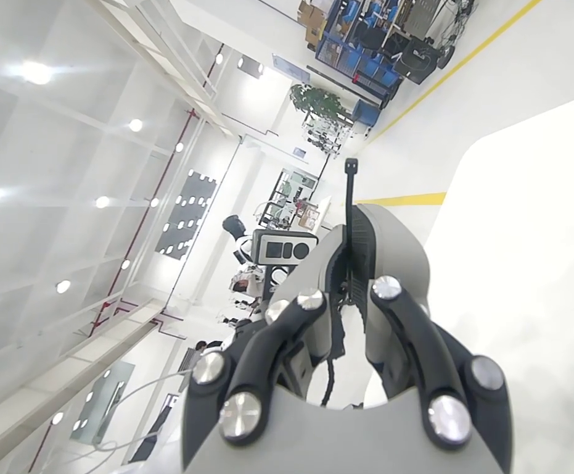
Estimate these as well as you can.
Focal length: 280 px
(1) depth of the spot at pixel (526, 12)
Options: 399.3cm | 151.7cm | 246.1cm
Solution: 151.7cm
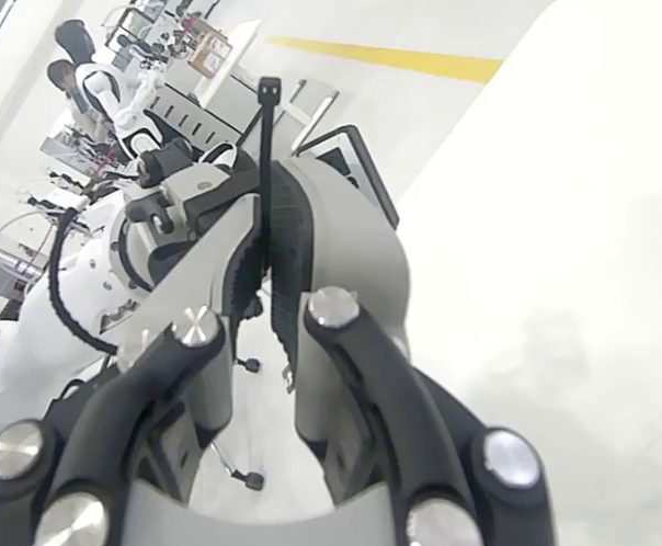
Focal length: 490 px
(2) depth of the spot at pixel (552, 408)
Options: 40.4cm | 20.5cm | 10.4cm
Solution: 40.4cm
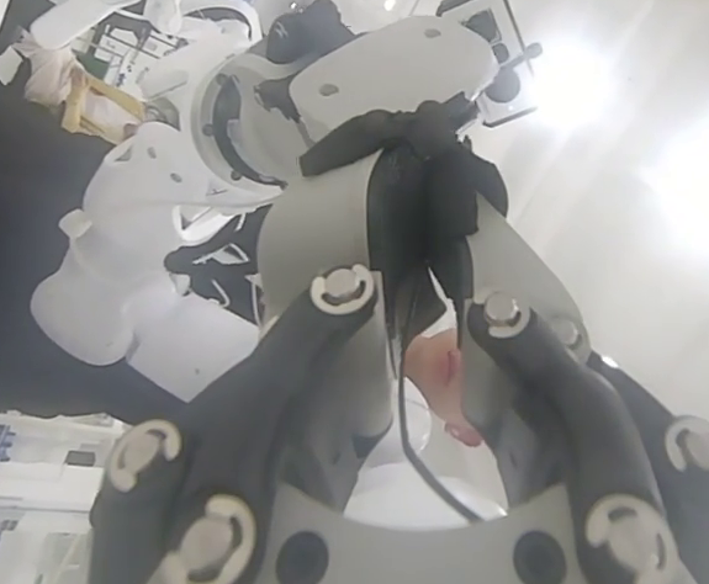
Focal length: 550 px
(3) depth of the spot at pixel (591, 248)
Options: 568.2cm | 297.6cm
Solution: 568.2cm
